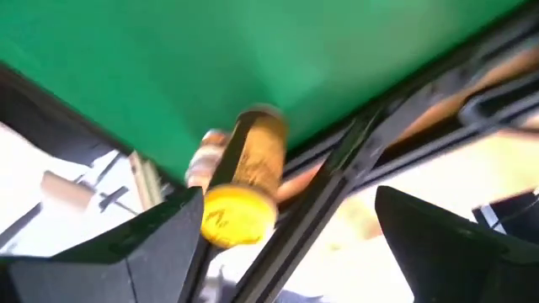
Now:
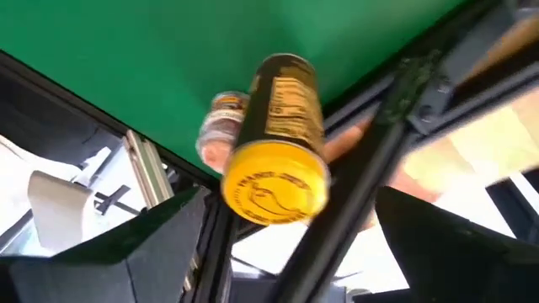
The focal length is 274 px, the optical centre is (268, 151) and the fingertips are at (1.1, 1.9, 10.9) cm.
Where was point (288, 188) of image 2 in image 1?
[243, 223]
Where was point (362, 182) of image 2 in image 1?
[306, 220]
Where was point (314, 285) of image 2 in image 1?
[266, 287]
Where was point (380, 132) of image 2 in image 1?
[323, 182]
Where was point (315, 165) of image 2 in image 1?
[267, 205]
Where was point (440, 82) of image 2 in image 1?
[370, 146]
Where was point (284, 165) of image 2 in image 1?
[242, 205]
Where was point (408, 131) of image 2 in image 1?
[344, 183]
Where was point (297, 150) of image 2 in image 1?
[254, 195]
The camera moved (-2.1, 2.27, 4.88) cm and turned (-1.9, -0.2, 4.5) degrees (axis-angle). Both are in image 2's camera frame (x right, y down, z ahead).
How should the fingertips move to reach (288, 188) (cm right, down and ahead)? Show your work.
Match in image 1: (243, 223)
Lens distortion: small
With the camera's turn undone = (243, 223) rotated by (1.9, 0.2, -4.5) degrees = (249, 215)
Disparity in x = 249 − 288 = -39 px
Pixels from centre = 249 − 268 = -19 px
Depth = (focal length × move right − pixels from centre × move ahead) ÷ disparity = (274 × (-2.1) − (-19) × 4.88) ÷ (-39) = (-575.4 − (-92.72)) ÷ (-39) = -482.68 ÷ (-39) = 12.4 cm
Right of the camera = (x − centre x) × depth ÷ focal length = (288 − 268) × 12.4 ÷ 274 = 0.9 cm
Down from the camera = (y − centre y) × depth ÷ focal length = (188 − 151) × 12.4 ÷ 274 = 1.7 cm
Offset = (right, down, depth) − fingertips = (0.9, 1.7, 12.4) − (1.1, 1.9, 10.9) = (-0.2, -0.2, 1.5) cm
Is that point where the fingertips would close? maybe
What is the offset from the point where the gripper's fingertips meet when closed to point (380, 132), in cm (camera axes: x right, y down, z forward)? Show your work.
Match in image 1: (323, 182)
Lens distortion: small
With the camera's turn undone = (323, 182) rotated by (1.9, 0.2, -4.5) degrees = (326, 168)
Disparity in x = 326 − 380 = -54 px
Pixels from centre = 326 − 268 = 58 px
Depth = (focal length × move right − pixels from centre × move ahead) ÷ disparity = (274 × (-2.1) − 58 × 4.88) ÷ (-54) = (-575.4 − 283.04) ÷ (-54) = -858.44 ÷ (-54) = 15.9 cm
Right of the camera = (x − centre x) × depth ÷ focal length = (380 − 268) × 15.9 ÷ 274 = 6.5 cm
Down from the camera = (y − centre y) × depth ÷ focal length = (132 − 151) × 15.9 ÷ 274 = -1.1 cm
Offset = (right, down, depth) − fingertips = (6.5, -1.1, 15.9) − (1.1, 1.9, 10.9) = (5.4, -3.0, 5.0) cm
Is that point where the fingertips would close? no
